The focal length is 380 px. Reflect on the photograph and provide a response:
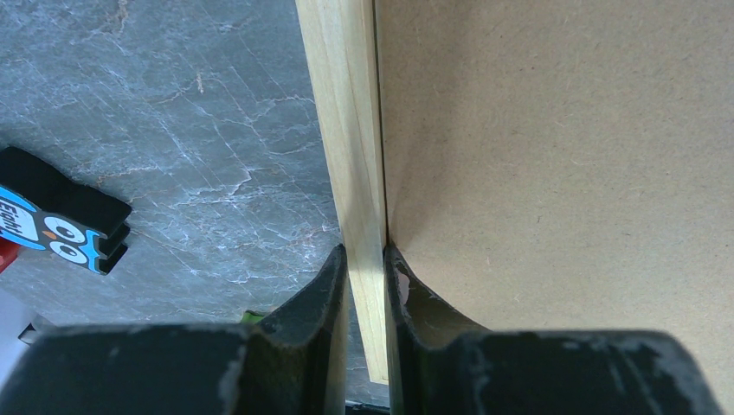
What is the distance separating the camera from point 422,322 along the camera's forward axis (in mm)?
78

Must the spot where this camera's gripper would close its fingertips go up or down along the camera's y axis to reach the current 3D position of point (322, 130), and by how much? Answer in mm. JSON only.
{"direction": "up", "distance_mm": 41}

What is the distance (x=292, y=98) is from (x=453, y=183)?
0.194 feet

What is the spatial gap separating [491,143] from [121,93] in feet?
0.41

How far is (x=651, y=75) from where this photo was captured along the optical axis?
91 mm

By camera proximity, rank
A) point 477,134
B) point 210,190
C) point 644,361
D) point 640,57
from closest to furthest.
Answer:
point 644,361, point 640,57, point 477,134, point 210,190

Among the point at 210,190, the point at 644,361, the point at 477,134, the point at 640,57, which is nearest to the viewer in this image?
the point at 644,361

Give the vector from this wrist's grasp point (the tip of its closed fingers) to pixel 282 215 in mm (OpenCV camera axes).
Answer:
(-36, -16, 9)

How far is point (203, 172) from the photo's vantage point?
148mm

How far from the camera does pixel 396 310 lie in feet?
0.28

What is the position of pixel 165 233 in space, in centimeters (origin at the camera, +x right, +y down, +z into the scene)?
(-10.4, 1.2, 18.6)

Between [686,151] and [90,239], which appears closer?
[686,151]

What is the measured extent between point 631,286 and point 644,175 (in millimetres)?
60

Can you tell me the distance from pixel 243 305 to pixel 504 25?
206mm

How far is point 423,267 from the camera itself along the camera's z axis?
165 millimetres

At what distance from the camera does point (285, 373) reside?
0.149 ft

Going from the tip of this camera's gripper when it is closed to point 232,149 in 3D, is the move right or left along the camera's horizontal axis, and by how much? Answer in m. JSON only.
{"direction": "left", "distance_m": 0.049}

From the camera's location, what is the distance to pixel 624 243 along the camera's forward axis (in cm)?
13.2

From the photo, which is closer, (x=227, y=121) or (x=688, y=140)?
(x=688, y=140)

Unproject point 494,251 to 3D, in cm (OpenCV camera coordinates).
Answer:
(4.8, 1.7, 14.8)

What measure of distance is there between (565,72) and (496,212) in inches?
2.09

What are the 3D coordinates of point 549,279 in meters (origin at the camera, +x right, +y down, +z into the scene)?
(0.073, 0.030, 0.154)

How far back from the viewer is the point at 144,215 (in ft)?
0.59

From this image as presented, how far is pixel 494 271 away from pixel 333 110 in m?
0.10

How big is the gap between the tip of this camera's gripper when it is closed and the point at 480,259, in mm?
46

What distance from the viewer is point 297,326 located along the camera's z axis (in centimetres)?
7.5

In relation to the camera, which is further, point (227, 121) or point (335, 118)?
point (227, 121)
